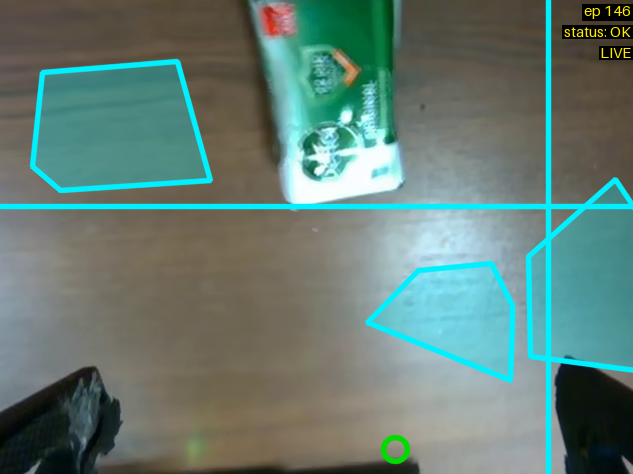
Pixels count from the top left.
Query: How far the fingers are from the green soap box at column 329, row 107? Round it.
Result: 0.12 m.
